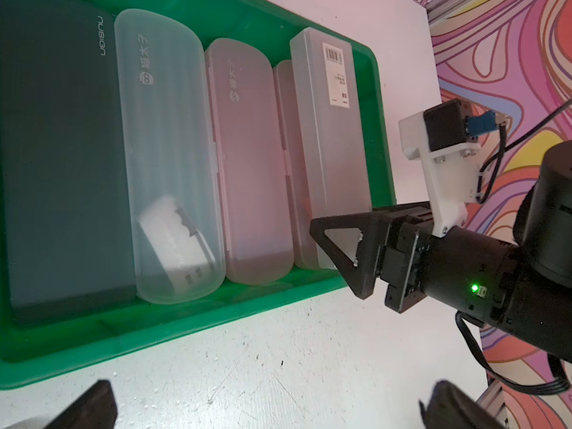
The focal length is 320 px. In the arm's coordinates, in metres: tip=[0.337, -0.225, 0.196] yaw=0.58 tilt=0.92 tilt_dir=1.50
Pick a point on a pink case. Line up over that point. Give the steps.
Pink case: pixel (284, 132)
Going straight down, the gripper lands at: (141, 345)
Offset right in the image ~ 0.142 m
Offset up in the image ~ 0.180 m
Image right, in the arm's axes = (cos(yaw), sin(yaw)) = (cos(0.58), sin(0.58)) = (0.836, 0.548)
Image up, in the arm's axes = (-sin(yaw), cos(yaw)) = (-0.548, 0.836)
Move = offset right * image right + offset up * image up = 0.142 * (0.836, 0.548) + 0.180 * (-0.548, 0.836) = (0.020, 0.228) m
Goal = tip + move = (0.337, -0.225) + (0.020, 0.228) = (0.357, 0.003) m
Distance to move = sqrt(0.020**2 + 0.228**2) = 0.229 m
Lined up before moving (within 0.02 m)? 0.229 >= 0.02, so no
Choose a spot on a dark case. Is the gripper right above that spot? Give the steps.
Dark case: pixel (61, 158)
Going straight down, the gripper lands at: (141, 345)
Offset right in the image ~ -0.049 m
Offset up in the image ~ 0.106 m
Image right, in the arm's axes = (cos(yaw), sin(yaw)) = (cos(0.58), sin(0.58)) = (0.836, 0.548)
Image up, in the arm's axes = (-sin(yaw), cos(yaw)) = (-0.548, 0.836)
Move = offset right * image right + offset up * image up = -0.049 * (0.836, 0.548) + 0.106 * (-0.548, 0.836) = (-0.099, 0.062) m
Goal = tip + move = (0.337, -0.225) + (-0.099, 0.062) = (0.238, -0.163) m
Distance to move = sqrt((-0.099)**2 + 0.062**2) = 0.117 m
Lined up (within 0.02 m)? 0.117 >= 0.02, so no
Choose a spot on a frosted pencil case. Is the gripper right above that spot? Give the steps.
Frosted pencil case: pixel (327, 132)
Going straight down, the gripper lands at: (141, 345)
Offset right in the image ~ 0.168 m
Offset up in the image ~ 0.174 m
Image right, in the arm's axes = (cos(yaw), sin(yaw)) = (cos(0.58), sin(0.58)) = (0.836, 0.548)
Image up, in the arm's axes = (-sin(yaw), cos(yaw)) = (-0.548, 0.836)
Move = offset right * image right + offset up * image up = 0.168 * (0.836, 0.548) + 0.174 * (-0.548, 0.836) = (0.045, 0.238) m
Goal = tip + move = (0.337, -0.225) + (0.045, 0.238) = (0.382, 0.013) m
Distance to move = sqrt(0.045**2 + 0.238**2) = 0.242 m
Lined up (within 0.02 m)? 0.242 >= 0.02, so no
